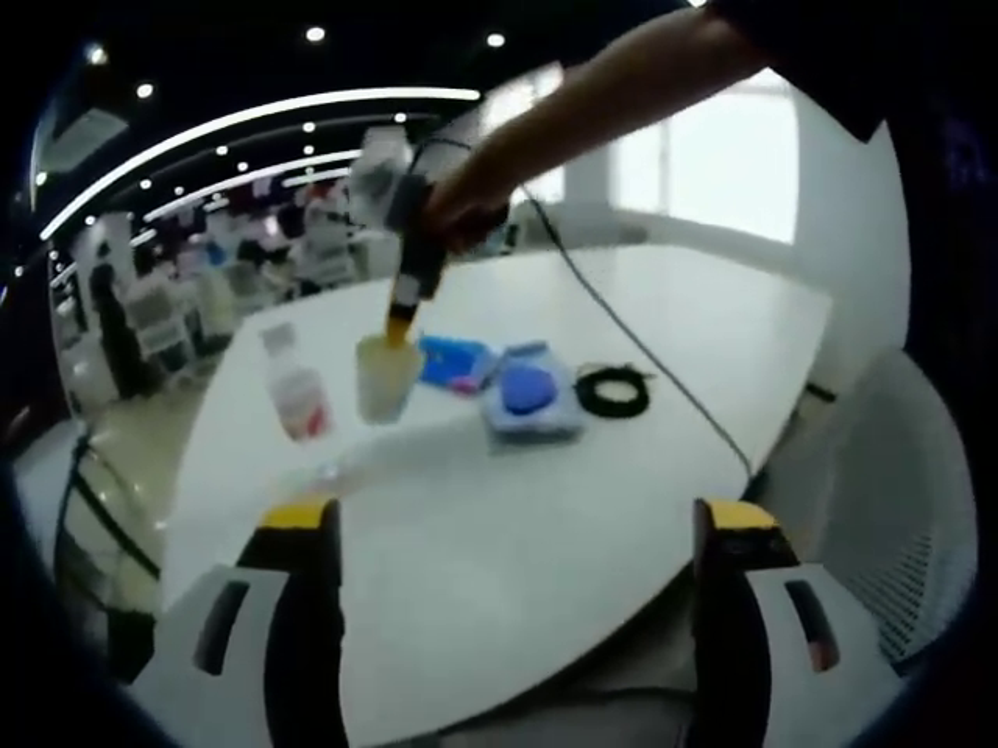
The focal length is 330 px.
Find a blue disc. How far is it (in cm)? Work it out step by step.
Pixel: (527, 388)
Edge pixels: (501, 389), (555, 389)
Size in the image = 555 - 501 = 54 px
Physical size ≈ 7.3 cm
Distance = focal length · physical size / size in the image = 330 · 7.3 / 54 = 44.6 cm
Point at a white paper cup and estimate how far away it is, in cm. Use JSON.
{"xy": [390, 370], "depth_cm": 29.8}
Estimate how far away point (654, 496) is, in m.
0.288
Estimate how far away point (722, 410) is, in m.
0.400
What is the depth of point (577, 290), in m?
0.905
